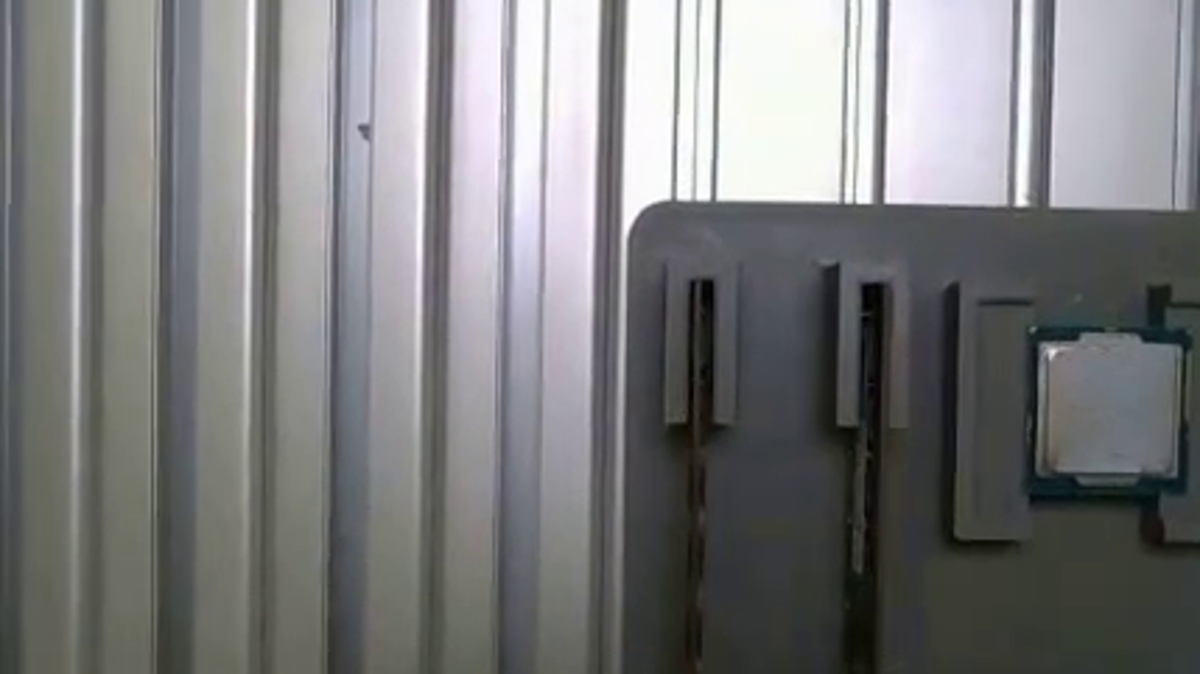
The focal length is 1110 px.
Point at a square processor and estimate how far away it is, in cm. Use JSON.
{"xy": [1109, 384], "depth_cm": 24.2}
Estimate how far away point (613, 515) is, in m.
0.26
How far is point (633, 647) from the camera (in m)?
0.25
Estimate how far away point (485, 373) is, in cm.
25.6
